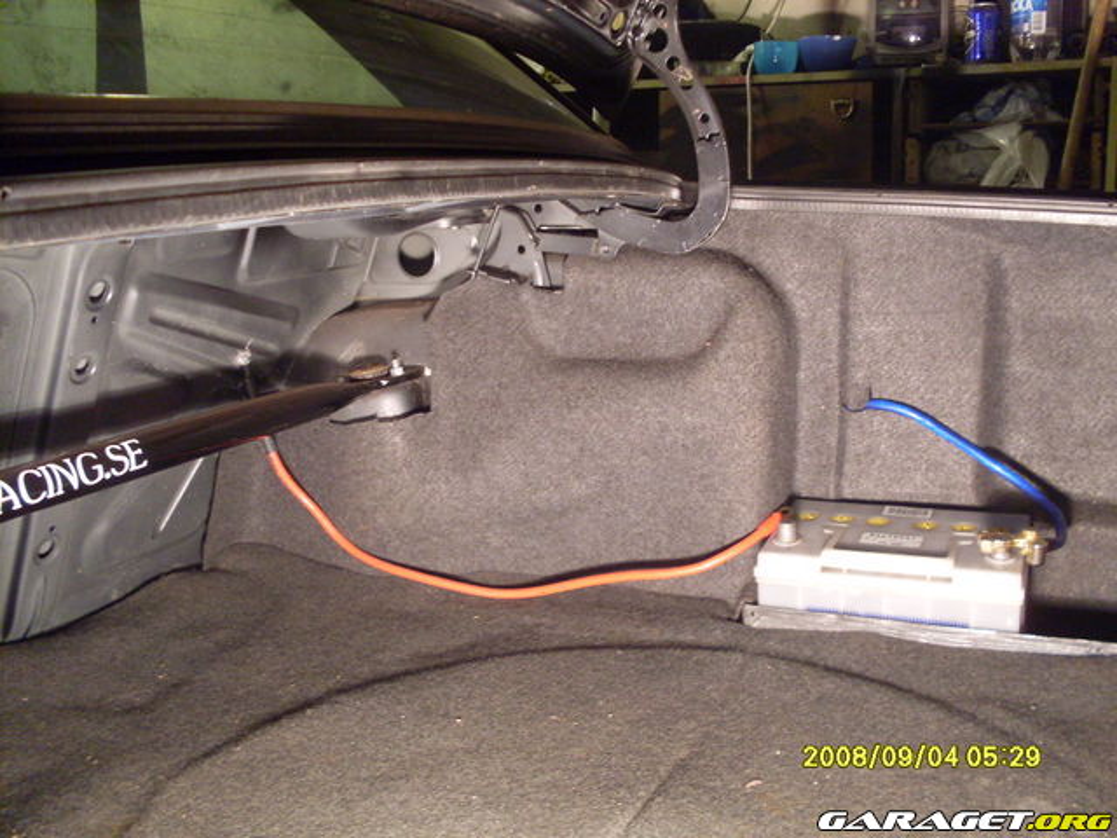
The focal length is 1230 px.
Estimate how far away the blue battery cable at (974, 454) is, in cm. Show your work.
Opposite edges: (870, 398), (1067, 534)
Physical span ≈ 27.6 cm
Apparent span = sqrt((1067 - 870)^2 + (534 - 398)^2) = 239 px
Depth = focal length * physical span / apparent span = 1230 * 27.6 / 239 = 142.0 cm
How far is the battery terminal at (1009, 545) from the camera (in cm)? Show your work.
Opposite edges: (978, 542), (1047, 549)
Physical span ≈ 7.6 cm
Apparent span = sqrt((1047 - 978)^2 + (549 - 542)^2) = 69 px
Depth = focal length * physical span / apparent span = 1230 * 7.6 / 69 = 135.5 cm
